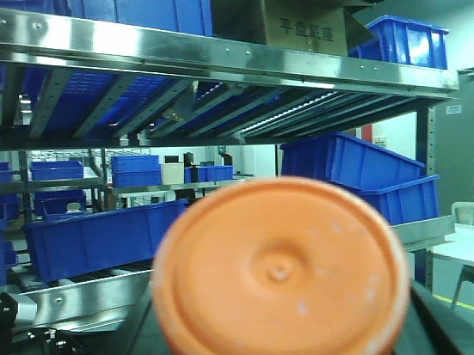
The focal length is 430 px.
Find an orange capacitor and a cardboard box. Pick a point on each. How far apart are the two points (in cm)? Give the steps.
Orange capacitor: pixel (280, 284), depth: about 7.8 cm
Cardboard box: pixel (303, 24), depth: about 131.0 cm
Difference across the image: about 53.3 cm
Depth difference = 131.0 - 7.8 = 123.2 cm
Distance = sqrt(difference across the image^2 + depth difference^2) = sqrt(53.3^2 + 123.2^2) = 134.2 cm
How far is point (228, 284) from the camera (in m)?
0.08
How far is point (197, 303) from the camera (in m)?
0.07
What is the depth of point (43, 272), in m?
1.11
